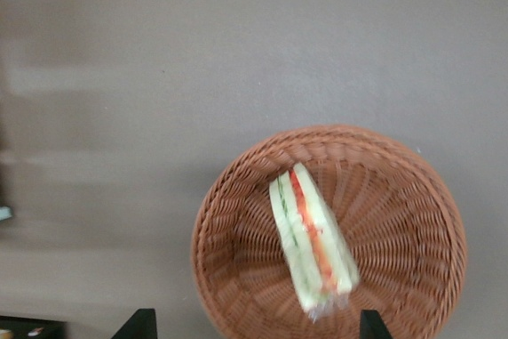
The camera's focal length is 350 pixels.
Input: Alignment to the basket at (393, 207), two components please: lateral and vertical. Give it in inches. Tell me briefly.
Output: Adjust 5.3 in to the right and 0.4 in up.
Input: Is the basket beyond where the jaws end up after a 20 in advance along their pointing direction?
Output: No
